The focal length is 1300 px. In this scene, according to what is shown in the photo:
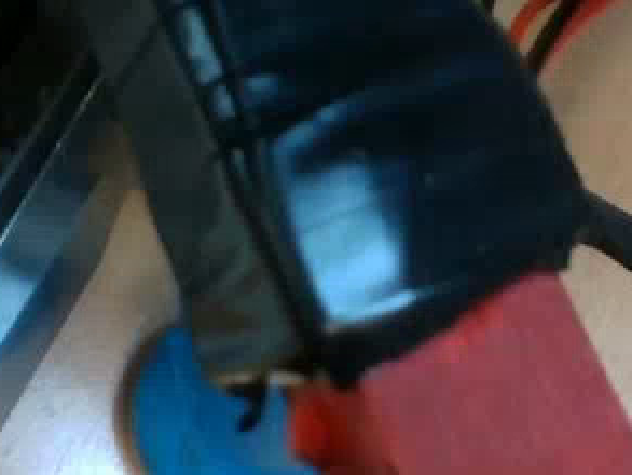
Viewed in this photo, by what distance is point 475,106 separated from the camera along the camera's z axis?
101 mm

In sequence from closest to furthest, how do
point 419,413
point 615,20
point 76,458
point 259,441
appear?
1. point 419,413
2. point 259,441
3. point 76,458
4. point 615,20

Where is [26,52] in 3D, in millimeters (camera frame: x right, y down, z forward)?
(-52, -33, 234)

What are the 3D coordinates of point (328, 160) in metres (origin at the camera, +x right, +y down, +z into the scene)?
(0.001, -0.006, 0.096)

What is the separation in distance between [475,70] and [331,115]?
0.041ft

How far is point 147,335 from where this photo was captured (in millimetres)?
288

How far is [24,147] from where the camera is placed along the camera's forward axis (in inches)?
9.07

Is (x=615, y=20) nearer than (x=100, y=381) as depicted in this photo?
No

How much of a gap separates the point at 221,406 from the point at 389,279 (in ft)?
0.58

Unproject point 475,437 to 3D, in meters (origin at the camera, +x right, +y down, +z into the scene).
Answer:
(0.011, 0.014, 0.094)

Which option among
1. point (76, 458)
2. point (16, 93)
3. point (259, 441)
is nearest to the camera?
point (16, 93)

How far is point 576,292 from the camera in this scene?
331 millimetres

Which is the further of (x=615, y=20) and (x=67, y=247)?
(x=615, y=20)

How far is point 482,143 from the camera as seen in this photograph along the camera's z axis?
0.10 meters

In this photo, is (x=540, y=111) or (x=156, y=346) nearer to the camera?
(x=540, y=111)

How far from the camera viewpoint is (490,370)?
96mm

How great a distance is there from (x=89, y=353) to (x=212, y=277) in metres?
0.19

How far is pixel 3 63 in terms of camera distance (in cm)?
23.3

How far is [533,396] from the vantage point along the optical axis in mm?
96

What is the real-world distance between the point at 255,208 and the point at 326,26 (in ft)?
0.05

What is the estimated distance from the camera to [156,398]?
0.900 feet

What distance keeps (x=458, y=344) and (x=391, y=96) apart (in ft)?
0.06

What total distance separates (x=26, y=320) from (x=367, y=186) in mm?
149
